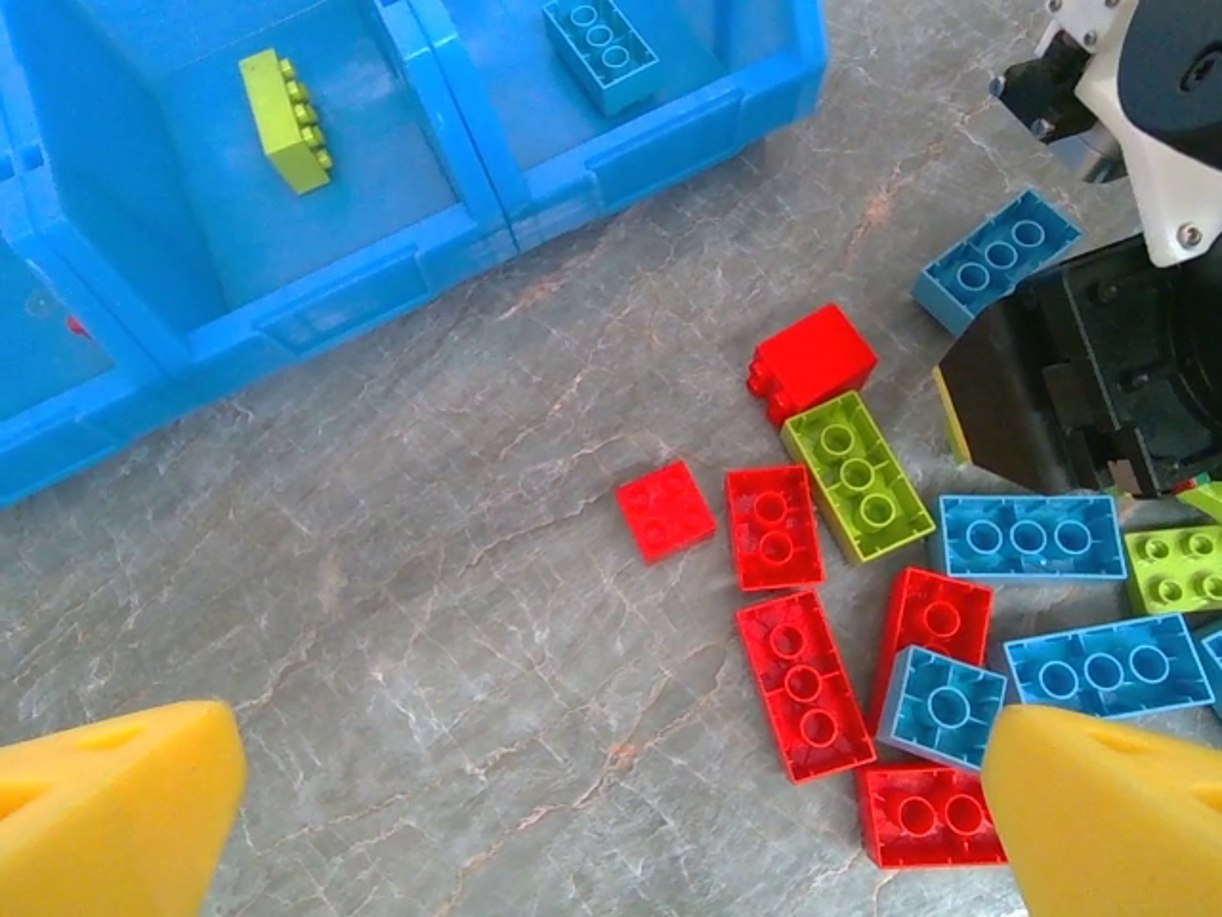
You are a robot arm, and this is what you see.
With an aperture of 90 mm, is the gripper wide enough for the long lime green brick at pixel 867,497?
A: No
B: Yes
B
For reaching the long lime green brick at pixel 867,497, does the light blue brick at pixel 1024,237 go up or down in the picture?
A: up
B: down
B
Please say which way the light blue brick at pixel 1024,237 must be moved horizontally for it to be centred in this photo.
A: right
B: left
B
